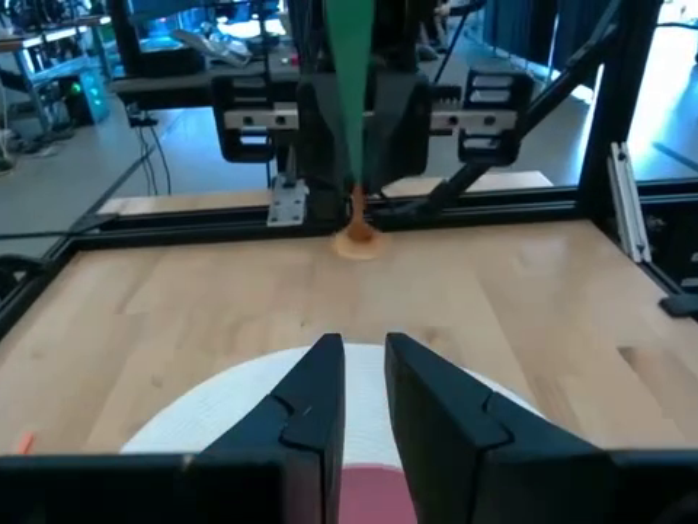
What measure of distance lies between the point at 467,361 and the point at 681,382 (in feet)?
0.564

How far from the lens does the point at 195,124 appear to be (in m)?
4.163

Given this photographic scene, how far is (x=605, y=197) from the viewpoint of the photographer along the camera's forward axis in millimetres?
631

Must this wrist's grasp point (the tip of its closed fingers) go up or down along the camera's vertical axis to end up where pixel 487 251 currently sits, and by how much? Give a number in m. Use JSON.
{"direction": "up", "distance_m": 0.034}

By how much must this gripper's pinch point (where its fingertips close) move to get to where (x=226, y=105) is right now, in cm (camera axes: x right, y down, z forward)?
(-7.6, -11.4, 16.9)

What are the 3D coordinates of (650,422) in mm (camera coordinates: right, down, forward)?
(232, 124, 375)

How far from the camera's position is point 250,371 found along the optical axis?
17.03 inches

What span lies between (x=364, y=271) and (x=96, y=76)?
5.480 meters

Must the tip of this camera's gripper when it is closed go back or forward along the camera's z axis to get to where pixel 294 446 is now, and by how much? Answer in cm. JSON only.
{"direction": "back", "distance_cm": 5.1}

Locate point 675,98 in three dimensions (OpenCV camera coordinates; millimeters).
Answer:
(2507, -1260, 3792)

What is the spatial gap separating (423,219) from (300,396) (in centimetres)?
59.9

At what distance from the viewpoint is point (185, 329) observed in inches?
19.39

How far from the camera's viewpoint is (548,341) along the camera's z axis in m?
0.458

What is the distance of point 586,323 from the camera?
1.565ft

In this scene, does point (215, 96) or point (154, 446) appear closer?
point (215, 96)

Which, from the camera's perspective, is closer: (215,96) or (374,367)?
(215,96)

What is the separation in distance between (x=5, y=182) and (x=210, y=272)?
3.859 metres

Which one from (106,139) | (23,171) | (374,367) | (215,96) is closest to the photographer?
(215,96)

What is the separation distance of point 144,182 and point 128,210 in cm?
278.5

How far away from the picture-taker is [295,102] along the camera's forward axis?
0.912ft

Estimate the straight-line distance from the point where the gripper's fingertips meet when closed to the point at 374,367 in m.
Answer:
0.332

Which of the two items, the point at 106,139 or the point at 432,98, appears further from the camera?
the point at 106,139

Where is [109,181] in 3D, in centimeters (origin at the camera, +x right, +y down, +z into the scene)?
(-176.5, -59.6, 335.5)

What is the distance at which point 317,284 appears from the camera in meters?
0.554

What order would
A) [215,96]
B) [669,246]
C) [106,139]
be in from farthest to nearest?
[106,139]
[669,246]
[215,96]

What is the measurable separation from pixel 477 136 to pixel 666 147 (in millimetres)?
3313

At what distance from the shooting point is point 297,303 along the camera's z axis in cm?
52.4
